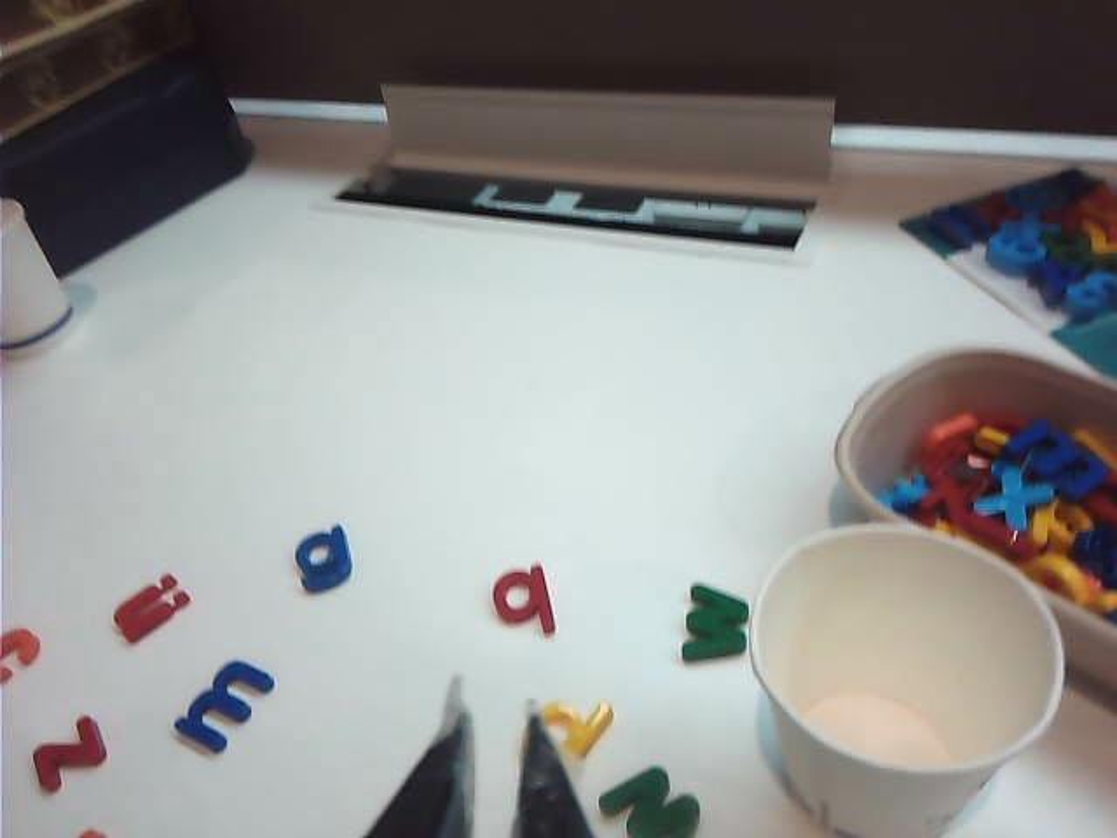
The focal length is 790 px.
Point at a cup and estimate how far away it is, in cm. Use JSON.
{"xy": [908, 681], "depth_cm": 26.0}
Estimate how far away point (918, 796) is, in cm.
19.6
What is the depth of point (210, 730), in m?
0.303
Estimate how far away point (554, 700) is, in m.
0.296
